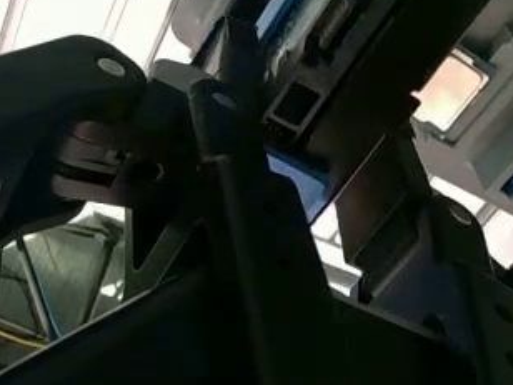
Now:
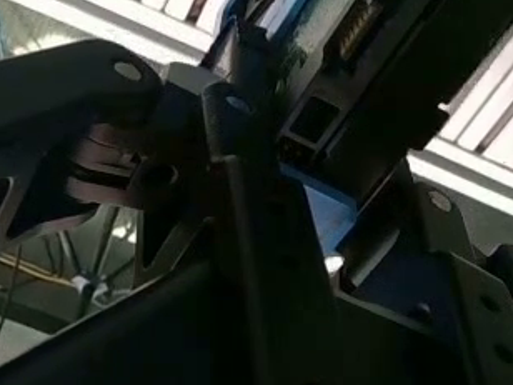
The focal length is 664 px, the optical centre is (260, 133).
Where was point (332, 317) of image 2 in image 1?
on the gripper
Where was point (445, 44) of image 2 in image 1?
moved
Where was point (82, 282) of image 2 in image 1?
hidden
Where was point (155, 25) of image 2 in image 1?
hidden
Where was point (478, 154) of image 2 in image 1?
out of view
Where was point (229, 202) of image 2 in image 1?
on the gripper
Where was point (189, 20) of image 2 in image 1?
hidden
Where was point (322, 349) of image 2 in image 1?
on the gripper
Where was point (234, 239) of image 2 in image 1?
on the gripper
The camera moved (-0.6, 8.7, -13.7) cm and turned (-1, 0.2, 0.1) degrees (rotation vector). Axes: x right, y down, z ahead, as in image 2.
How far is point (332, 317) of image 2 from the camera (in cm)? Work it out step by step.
In image 1: it moves with the camera, so can't triangulate
Estimated depth ≈ 7.9 cm
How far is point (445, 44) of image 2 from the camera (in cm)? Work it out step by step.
In image 1: it moved, so can't triangulate
Estimated depth ≈ 10.8 cm
